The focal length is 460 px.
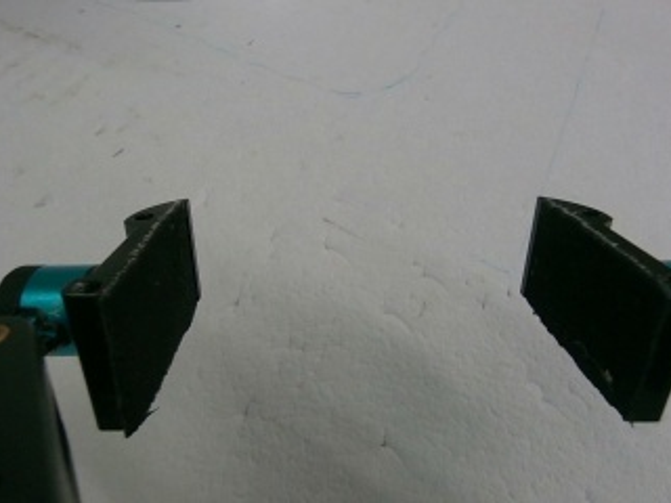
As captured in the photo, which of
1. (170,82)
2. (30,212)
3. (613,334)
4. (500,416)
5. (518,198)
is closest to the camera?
(613,334)

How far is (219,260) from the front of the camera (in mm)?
146

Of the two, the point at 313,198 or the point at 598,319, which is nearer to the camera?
the point at 598,319

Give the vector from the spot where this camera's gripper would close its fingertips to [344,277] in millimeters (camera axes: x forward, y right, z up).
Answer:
(34, -3, -2)

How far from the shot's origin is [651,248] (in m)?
0.163

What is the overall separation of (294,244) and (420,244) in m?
0.043

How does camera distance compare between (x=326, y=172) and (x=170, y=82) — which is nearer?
(x=326, y=172)

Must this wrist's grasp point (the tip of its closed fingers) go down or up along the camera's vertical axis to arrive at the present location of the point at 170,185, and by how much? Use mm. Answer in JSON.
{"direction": "up", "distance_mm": 30}

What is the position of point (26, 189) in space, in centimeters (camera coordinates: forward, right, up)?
(15.6, -10.9, 2.2)

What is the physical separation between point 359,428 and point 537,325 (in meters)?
0.065

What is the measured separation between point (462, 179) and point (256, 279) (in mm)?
88

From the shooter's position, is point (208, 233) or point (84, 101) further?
point (84, 101)

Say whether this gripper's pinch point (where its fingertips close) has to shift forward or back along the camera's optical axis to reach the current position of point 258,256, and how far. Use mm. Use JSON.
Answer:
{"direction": "forward", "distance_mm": 36}

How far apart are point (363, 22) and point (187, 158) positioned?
125 millimetres

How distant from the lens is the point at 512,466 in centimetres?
11.9

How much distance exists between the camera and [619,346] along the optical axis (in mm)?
81

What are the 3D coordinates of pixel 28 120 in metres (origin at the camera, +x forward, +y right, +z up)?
(0.176, -0.121, 0.052)

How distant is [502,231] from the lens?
16.2 centimetres

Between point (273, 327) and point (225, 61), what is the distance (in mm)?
135

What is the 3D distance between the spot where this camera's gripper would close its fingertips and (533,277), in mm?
41

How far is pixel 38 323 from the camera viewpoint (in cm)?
7.5

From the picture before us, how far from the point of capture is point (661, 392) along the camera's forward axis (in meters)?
0.077

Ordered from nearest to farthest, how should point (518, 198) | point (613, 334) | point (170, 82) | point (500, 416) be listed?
point (613, 334)
point (500, 416)
point (518, 198)
point (170, 82)

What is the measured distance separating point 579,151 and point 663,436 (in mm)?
112

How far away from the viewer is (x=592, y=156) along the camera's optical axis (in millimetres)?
188

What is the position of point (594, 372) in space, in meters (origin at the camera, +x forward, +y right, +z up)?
(0.087, 0.049, -0.023)

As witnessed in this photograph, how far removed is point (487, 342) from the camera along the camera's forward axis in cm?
13.8
